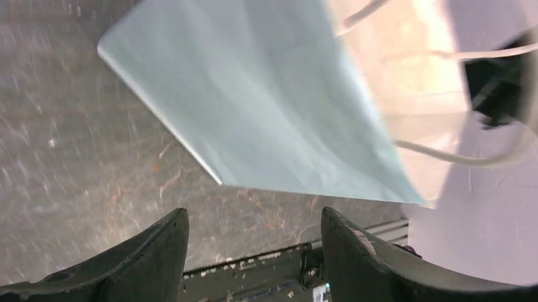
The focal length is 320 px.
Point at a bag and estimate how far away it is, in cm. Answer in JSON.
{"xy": [288, 110], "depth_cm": 22.2}
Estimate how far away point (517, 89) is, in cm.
30.0
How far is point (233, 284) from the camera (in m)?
0.461
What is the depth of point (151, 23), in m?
0.229
